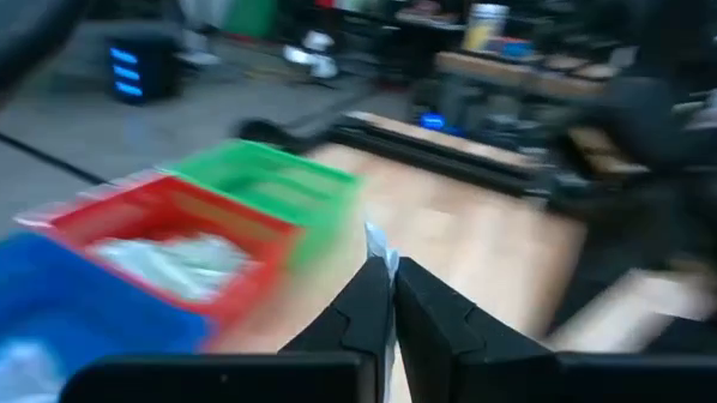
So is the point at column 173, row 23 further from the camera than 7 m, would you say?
No
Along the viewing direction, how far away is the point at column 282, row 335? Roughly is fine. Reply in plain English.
From the viewpoint of this photo, the point at column 282, row 335 is 0.28 m away.
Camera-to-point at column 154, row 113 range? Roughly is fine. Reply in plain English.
From the viewpoint of this photo, the point at column 154, row 113 is 3.08 m away.
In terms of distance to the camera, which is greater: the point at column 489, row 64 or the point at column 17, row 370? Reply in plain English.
Comparing how far the point at column 489, row 64 and the point at column 17, row 370 are from the camera, the farther is the point at column 489, row 64.
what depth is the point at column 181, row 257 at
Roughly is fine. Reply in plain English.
The image puts the point at column 181, row 257 at a depth of 0.30 m.
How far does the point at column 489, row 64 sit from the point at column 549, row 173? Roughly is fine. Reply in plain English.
distance from the point at column 549, row 173 to the point at column 489, row 64 is roughly 1.25 m
